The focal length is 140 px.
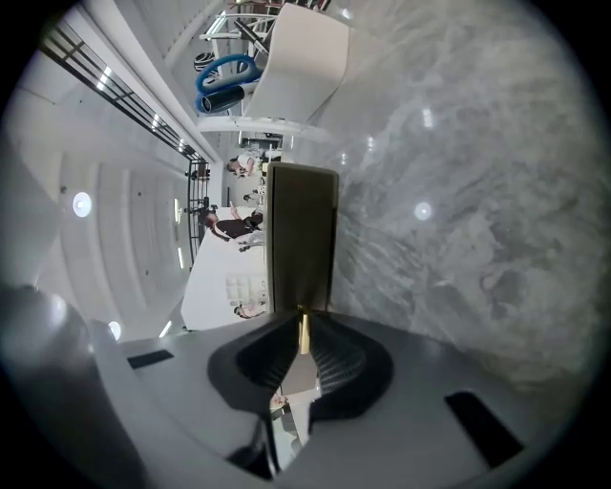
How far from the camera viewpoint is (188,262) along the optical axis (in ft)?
21.884

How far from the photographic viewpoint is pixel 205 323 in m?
3.593

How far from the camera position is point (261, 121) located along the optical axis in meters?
2.377

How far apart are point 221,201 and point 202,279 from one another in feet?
8.468

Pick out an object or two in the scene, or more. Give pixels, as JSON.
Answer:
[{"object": "box", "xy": [300, 240]}, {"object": "gold handle", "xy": [304, 332]}]

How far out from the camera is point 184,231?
6292mm

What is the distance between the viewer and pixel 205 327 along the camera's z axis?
3.620 m

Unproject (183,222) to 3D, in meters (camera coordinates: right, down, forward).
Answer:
(-6.368, -0.983, 6.141)

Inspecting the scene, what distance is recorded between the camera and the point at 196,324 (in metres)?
3.507

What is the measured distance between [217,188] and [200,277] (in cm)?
288.9

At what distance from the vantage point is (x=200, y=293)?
340.7 centimetres

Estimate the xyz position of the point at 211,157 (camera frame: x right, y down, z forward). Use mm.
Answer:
(-2926, -2587, 3608)

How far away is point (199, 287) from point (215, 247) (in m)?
1.269

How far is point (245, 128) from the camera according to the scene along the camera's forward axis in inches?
94.56
